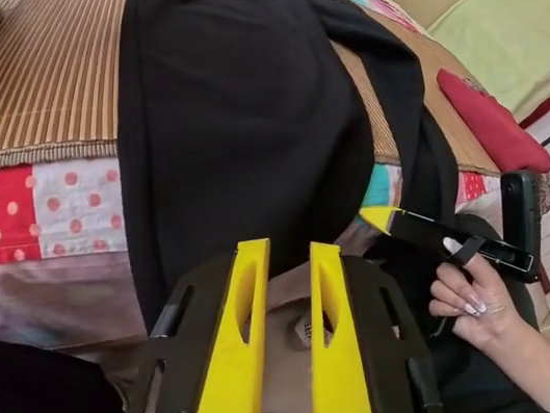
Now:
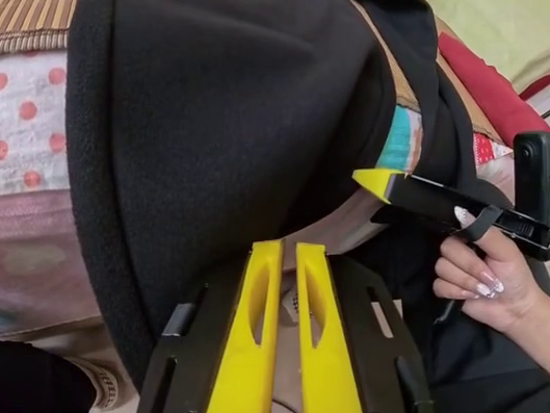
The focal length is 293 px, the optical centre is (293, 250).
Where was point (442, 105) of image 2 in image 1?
[423, 154]
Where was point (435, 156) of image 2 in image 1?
[415, 201]
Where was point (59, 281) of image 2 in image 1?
[105, 309]
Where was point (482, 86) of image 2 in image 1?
[479, 120]
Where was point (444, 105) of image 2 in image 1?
[426, 153]
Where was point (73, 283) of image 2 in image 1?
[115, 311]
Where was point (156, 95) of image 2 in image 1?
[182, 188]
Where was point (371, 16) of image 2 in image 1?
[366, 69]
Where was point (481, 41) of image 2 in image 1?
[489, 64]
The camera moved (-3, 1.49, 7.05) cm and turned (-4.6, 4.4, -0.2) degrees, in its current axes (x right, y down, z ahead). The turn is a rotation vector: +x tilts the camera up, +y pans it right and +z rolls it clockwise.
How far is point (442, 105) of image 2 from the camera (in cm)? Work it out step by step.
Same point in image 1: (423, 154)
Lens distortion: too large to triangulate
Estimated depth ≈ 33.6 cm
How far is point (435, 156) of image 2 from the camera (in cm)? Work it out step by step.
Same point in image 1: (415, 201)
Lens distortion: too large to triangulate
Estimated depth ≈ 32.2 cm
